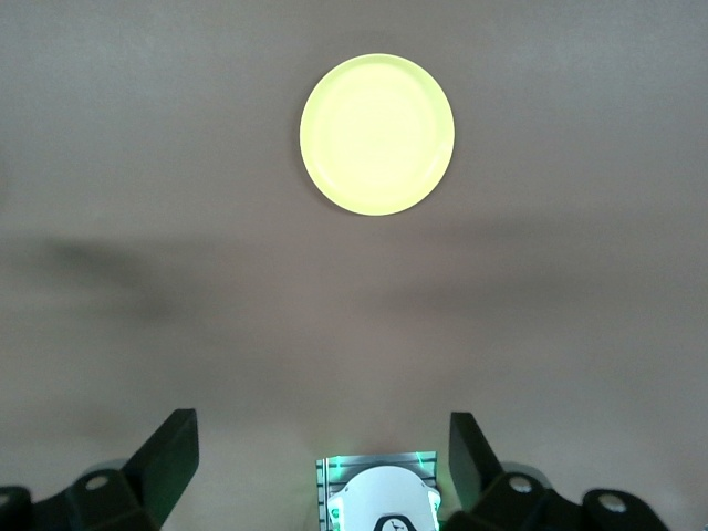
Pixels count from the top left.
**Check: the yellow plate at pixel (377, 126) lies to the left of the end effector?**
no

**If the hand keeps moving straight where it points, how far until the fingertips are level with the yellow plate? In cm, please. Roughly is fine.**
38 centimeters

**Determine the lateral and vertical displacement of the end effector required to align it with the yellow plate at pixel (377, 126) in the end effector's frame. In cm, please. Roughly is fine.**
right by 4 centimeters and up by 19 centimeters

